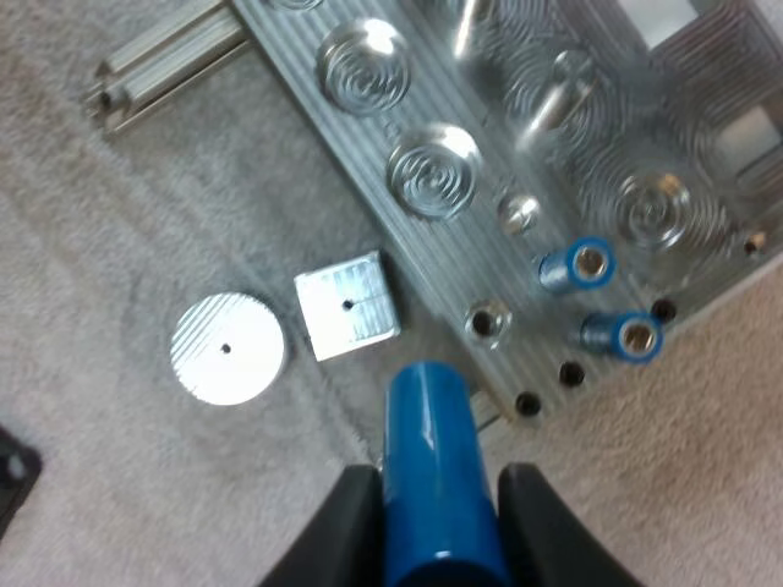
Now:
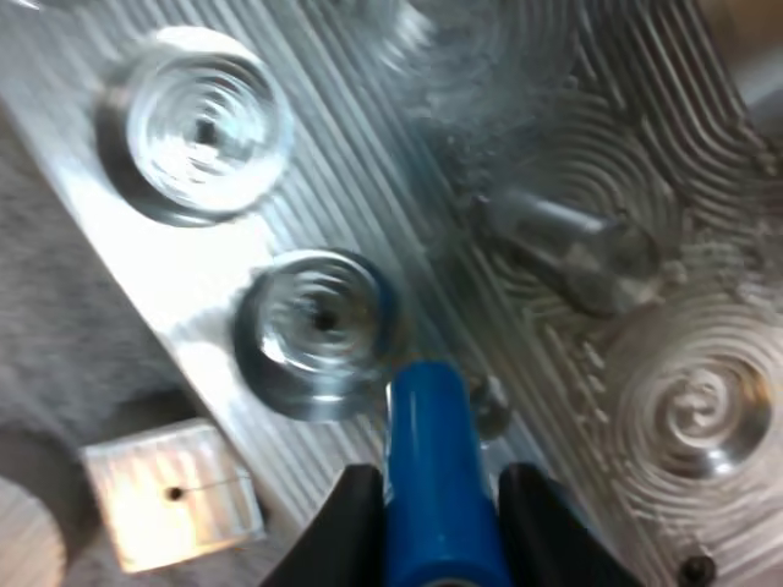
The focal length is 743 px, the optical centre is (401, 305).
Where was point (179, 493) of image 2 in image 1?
[350, 304]
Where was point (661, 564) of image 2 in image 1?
[638, 304]
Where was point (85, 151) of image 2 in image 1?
[312, 85]
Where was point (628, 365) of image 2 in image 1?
[601, 183]
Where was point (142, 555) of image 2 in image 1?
[325, 344]
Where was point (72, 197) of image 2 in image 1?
[305, 108]
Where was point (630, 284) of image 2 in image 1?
[581, 87]
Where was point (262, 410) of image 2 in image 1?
[401, 218]
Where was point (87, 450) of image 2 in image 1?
[294, 278]
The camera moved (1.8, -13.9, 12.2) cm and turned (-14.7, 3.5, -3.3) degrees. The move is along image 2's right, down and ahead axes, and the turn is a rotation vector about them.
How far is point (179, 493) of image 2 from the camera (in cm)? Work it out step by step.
Match in image 1: (350, 304)
Lens distortion: small
Corrected for the turn = (350, 304) rotated by (14.7, -3.5, 3.3) degrees = (307, 104)
Parallax in y = 104 - 493 = -389 px
Pixels from centre = 104 - 305 = -201 px
Depth = (focal length × move down - pixels from centre × move ahead) / parallax = (743 × (-13.9) - (-201) × 12.2) / (-389) = (-10327.7 - (-2452.2)) / (-389) = -7875.5 / (-389) = 20.2 cm
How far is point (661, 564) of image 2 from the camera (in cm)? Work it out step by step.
Match in image 1: (638, 304)
Lens distortion: small
Corrected for the turn = (638, 304) rotated by (14.7, -3.5, 3.3) degrees = (601, 124)
Parallax in y = 124 - 564 = -440 px
Pixels from centre = 124 - 305 = -181 px
Depth = (focal length × move down - pixels from centre × move ahead) / parallax = (743 × (-13.9) - (-181) × 12.2) / (-440) = (-10327.7 - (-2208.2)) / (-440) = -8119.5 / (-440) = 18.5 cm
